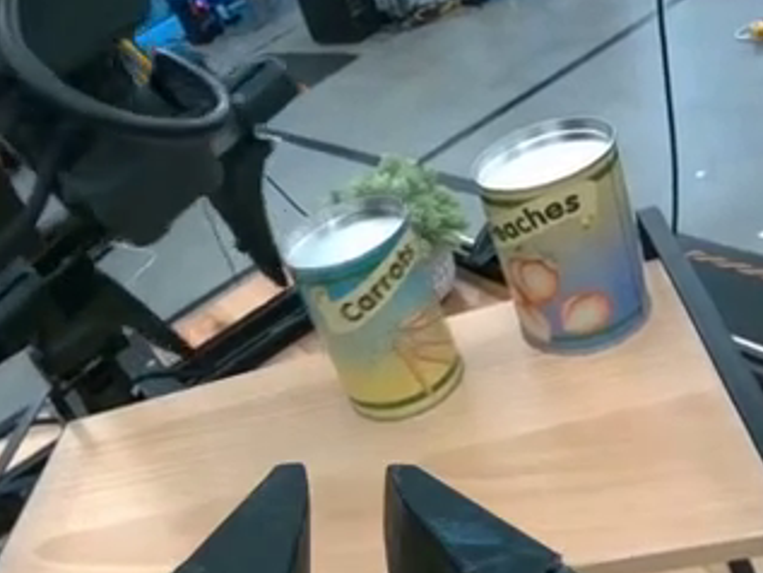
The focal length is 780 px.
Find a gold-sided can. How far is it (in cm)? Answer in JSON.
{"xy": [359, 261], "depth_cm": 36.8}
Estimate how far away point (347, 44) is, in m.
4.919
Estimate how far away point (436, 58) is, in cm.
409.5
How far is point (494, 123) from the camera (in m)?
3.138
